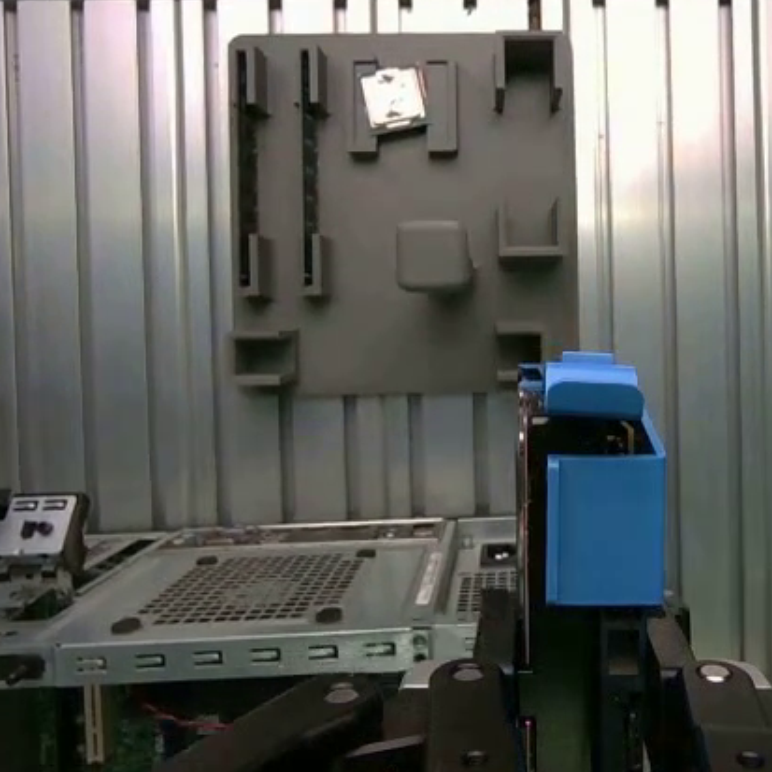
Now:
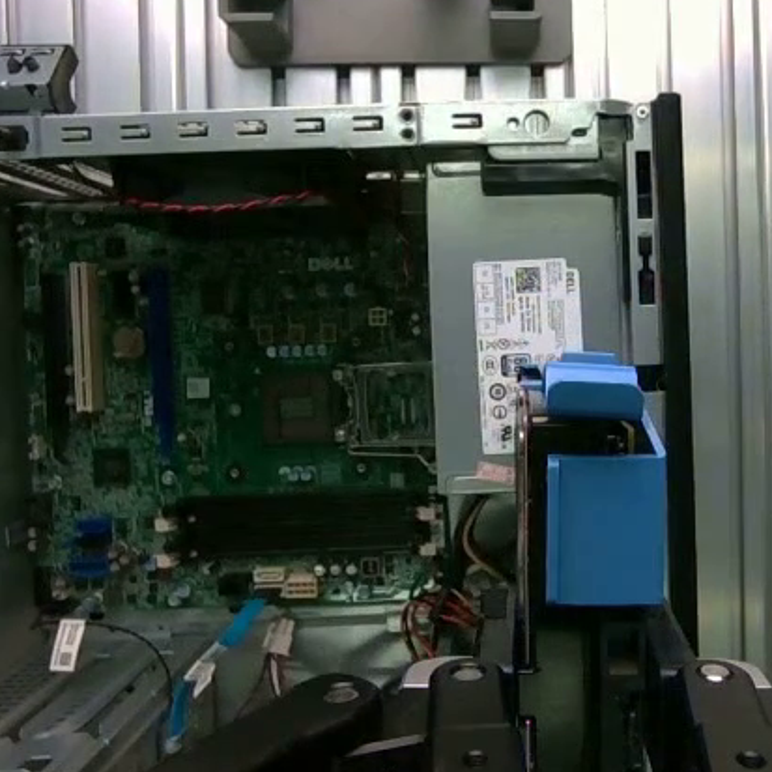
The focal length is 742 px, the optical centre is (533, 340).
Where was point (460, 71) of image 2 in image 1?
[467, 398]
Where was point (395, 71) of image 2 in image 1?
[401, 400]
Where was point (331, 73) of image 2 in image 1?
[338, 406]
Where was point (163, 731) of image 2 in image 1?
out of view
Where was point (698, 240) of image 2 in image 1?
[702, 557]
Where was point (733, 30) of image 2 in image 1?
[737, 348]
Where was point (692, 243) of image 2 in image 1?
[696, 561]
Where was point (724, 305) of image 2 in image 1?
[727, 620]
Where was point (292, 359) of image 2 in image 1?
hidden
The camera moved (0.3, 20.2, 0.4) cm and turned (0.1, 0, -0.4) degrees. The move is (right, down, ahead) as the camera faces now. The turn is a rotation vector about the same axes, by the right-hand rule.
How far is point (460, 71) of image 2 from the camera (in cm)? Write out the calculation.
In image 1: (467, 398)
Lens distortion: small
Corrected for the turn = (467, 398) rotated by (-0.1, 0, 0.4) degrees = (467, 399)
Disparity in y = 399 - 71 = 328 px
Pixels from centre = 399 - 340 = 59 px
Depth = (focal length * move down - pixels from centre * move ahead) / disparity = (742 * 20.2 - 59 * 0.4) / 328 = (14988.4 - 23.6) / 328 = 14964.8 / 328 = 45.6 cm
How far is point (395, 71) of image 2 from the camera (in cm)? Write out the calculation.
In image 1: (401, 400)
Lens distortion: small
Corrected for the turn = (401, 400) rotated by (-0.1, 0, 0.4) degrees = (401, 400)
Disparity in y = 400 - 71 = 329 px
Pixels from centre = 400 - 340 = 60 px
Depth = (focal length * move down - pixels from centre * move ahead) / disparity = (742 * 20.2 - 60 * 0.4) / 329 = (14988.4 - 24) / 329 = 14964.4 / 329 = 45.5 cm
